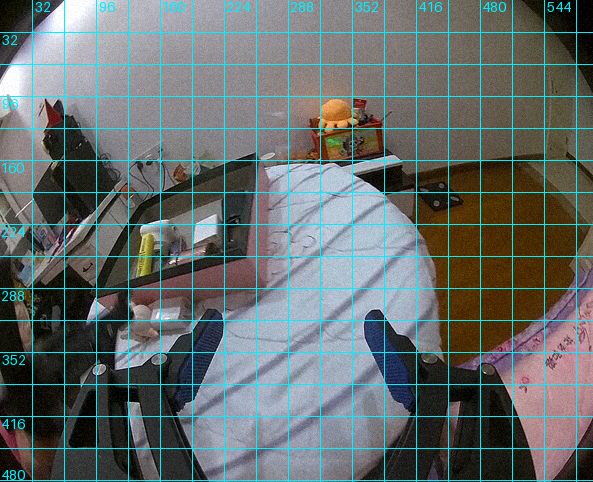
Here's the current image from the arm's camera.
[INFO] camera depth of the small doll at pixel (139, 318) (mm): 224
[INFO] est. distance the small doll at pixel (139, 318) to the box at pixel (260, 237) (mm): 181
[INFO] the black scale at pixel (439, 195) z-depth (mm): 1217
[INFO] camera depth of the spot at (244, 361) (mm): 188
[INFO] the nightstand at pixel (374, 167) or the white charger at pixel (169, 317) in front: white charger
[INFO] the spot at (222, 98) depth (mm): 920
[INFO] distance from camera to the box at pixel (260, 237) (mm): 263
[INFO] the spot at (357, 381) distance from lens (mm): 148
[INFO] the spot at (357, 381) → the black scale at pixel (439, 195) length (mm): 1473
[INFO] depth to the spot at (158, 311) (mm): 237
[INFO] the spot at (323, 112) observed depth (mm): 912
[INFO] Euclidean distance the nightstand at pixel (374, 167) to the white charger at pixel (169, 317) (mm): 968
